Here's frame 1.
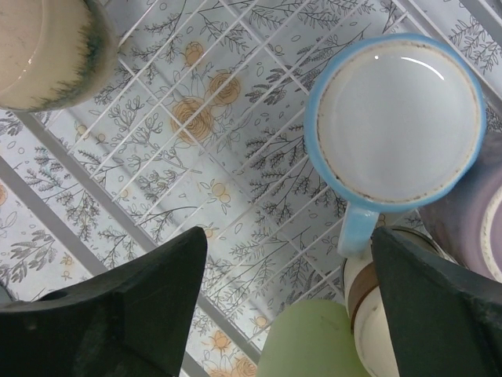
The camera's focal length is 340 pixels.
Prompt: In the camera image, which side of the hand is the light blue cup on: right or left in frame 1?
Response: right

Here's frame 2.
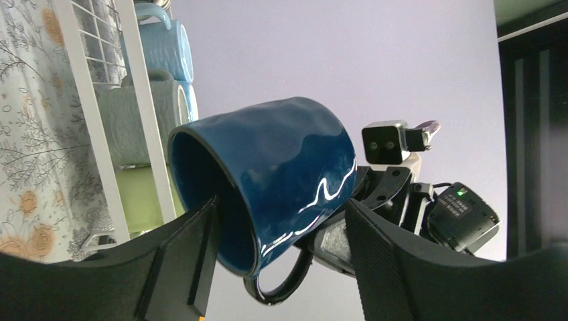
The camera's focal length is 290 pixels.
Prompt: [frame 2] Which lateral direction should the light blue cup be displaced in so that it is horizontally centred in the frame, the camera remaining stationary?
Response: right

